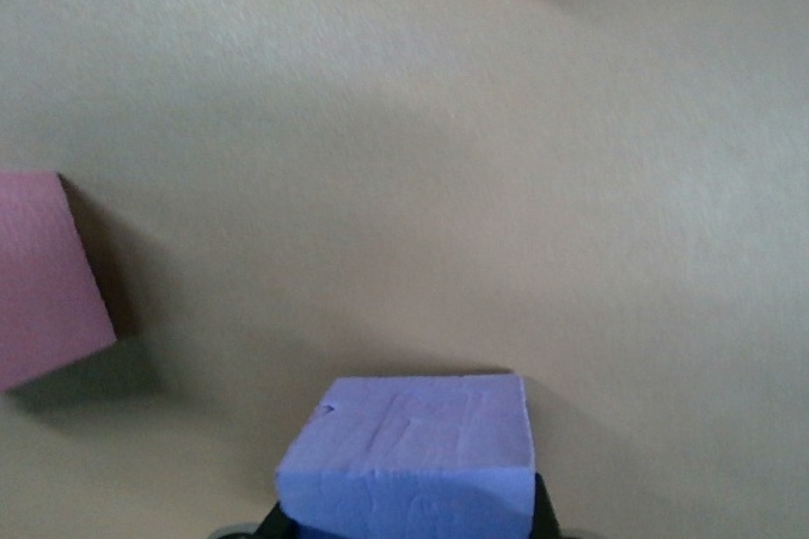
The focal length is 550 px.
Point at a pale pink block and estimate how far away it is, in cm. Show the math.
Pixel: (54, 319)
Opposite edges: (57, 178), (57, 368)
Size in pixels = 368 - 178 = 190 px
Physical size ≈ 6.1 cm
Distance from the camera = focal length · physical size / size in pixels = 550 · 6.1 / 190 = 17.7 cm
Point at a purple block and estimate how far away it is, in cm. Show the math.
Pixel: (408, 473)
Opposite edges: (283, 508), (533, 508)
Size in pixels = 533 - 283 = 250 px
Physical size ≈ 5.8 cm
Distance from the camera = focal length · physical size / size in pixels = 550 · 5.8 / 250 = 12.8 cm
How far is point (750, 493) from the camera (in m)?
0.178
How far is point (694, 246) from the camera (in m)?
0.161
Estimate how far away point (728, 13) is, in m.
0.146
